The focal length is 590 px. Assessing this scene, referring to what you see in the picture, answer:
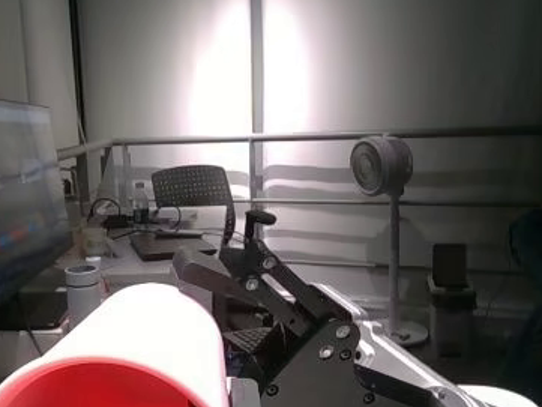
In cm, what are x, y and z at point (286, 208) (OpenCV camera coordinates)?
(8.1, 3.0, 358.8)

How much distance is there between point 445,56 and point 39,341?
2.864 m

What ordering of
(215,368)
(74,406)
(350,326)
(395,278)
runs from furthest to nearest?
(395,278) > (350,326) > (74,406) > (215,368)

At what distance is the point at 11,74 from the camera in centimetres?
217.4

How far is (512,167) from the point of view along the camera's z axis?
3442mm

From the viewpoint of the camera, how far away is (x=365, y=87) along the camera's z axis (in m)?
3.427

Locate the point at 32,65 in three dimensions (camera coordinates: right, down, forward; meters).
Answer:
(-1.030, -0.599, 2.456)

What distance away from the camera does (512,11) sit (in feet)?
10.809

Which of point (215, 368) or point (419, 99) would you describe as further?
point (419, 99)

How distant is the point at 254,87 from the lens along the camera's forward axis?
3.460 meters

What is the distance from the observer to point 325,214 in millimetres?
3572

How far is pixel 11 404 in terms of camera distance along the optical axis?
0.151m

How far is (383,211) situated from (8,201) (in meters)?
2.733

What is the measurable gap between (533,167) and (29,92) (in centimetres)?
266.5

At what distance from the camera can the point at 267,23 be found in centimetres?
339.4

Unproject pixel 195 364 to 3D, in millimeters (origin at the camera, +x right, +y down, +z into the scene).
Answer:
(-20, 42, 153)

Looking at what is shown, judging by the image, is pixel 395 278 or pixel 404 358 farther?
pixel 395 278

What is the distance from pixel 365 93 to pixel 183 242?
192.3 cm

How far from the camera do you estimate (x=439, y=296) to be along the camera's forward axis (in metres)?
2.612

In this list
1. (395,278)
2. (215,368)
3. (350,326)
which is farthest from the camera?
(395,278)

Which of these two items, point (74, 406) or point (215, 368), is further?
point (74, 406)

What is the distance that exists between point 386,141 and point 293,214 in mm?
986

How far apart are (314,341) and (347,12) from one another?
3.333 meters
